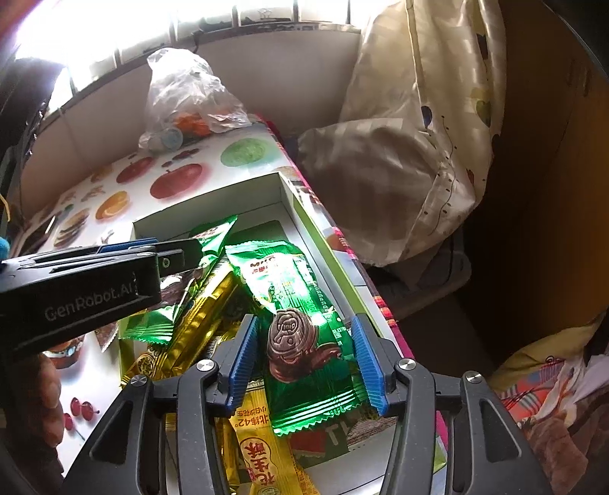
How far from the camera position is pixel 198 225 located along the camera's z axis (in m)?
0.202

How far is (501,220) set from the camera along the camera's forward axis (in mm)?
466

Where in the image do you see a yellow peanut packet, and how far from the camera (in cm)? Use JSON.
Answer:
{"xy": [267, 446], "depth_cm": 8.2}

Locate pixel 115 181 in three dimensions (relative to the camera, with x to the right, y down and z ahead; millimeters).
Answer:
(-346, -142, 309)

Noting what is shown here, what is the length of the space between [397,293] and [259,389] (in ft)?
1.616

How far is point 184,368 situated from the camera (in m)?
0.100

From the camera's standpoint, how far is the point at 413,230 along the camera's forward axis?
409 mm

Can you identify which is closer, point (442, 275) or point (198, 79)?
point (198, 79)

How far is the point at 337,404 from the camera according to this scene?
8.9cm

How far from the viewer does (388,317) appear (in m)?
0.153

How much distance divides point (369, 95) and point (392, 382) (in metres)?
0.580

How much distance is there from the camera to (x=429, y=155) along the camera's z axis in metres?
0.386

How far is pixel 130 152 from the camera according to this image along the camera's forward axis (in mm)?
398

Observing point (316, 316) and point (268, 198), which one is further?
point (268, 198)

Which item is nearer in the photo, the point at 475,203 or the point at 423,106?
the point at 423,106

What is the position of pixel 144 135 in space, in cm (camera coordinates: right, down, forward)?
(-30.7, -23.9, 32.8)

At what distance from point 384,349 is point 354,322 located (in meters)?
0.026

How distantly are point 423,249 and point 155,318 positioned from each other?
44.8cm
